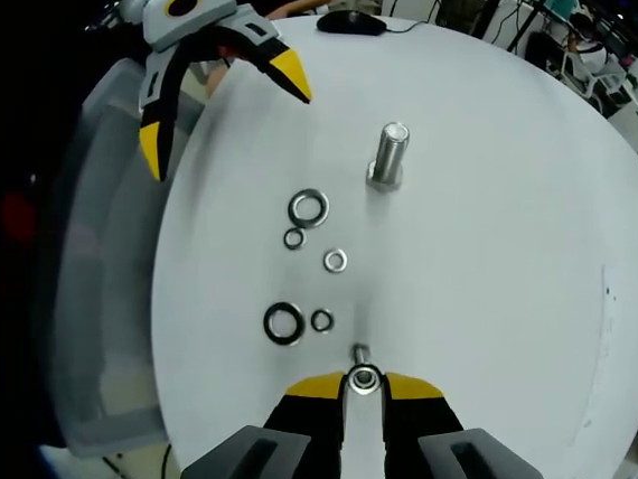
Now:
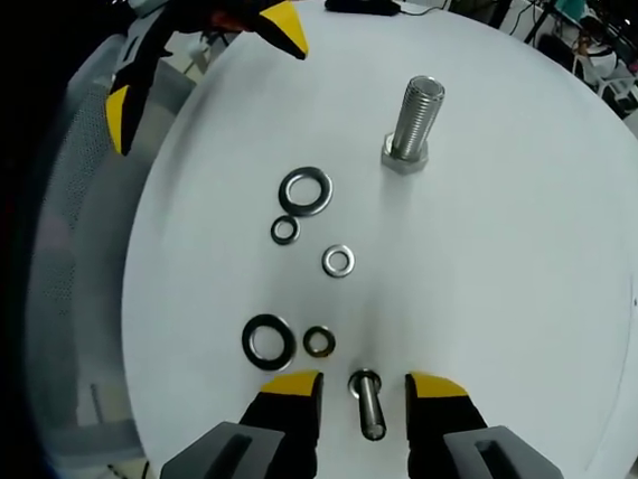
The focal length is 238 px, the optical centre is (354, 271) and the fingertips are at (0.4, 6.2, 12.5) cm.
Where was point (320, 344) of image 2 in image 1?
[323, 322]
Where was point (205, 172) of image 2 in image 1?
[223, 192]
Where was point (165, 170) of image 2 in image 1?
[186, 190]
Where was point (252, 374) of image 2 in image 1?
[270, 349]
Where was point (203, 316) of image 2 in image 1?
[229, 306]
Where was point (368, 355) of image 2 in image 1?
[361, 331]
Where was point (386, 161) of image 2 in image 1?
[370, 183]
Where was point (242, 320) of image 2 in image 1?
[262, 308]
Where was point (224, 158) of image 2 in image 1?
[239, 179]
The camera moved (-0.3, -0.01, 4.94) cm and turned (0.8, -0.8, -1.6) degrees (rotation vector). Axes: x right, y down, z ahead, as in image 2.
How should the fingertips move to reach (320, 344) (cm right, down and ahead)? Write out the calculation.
Match in image 1: (323, 322)
Lens distortion: too large to triangulate
Depth by eye ≈ 13.5 cm
Right of the camera ≈ -2.0 cm
Down from the camera ≈ 4.3 cm
Offset = (right, down, depth) − fingertips = (-2.0, 4.3, 13.5) − (0.4, 6.2, 12.5) = (-2.4, -1.9, 1.0) cm
Between the fingers? no
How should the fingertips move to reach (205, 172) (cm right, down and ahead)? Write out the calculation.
Match in image 1: (223, 192)
Lens distortion: too large to triangulate
Depth by eye ≈ 14.9 cm
Right of the camera ≈ -11.7 cm
Down from the camera ≈ -7.8 cm
Offset = (right, down, depth) − fingertips = (-11.7, -7.8, 14.9) − (0.4, 6.2, 12.5) = (-12.1, -14.0, 2.4) cm
Between the fingers? no
